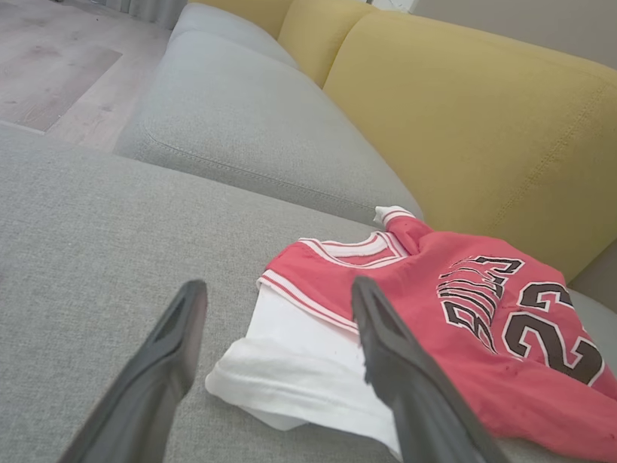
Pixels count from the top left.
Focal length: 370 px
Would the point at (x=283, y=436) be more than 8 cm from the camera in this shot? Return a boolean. true
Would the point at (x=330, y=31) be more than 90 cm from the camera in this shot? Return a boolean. true
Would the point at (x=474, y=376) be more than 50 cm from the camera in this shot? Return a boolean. false
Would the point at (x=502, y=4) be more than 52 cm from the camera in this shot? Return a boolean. true
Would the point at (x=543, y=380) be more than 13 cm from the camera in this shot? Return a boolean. true
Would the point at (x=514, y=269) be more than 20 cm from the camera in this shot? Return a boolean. true
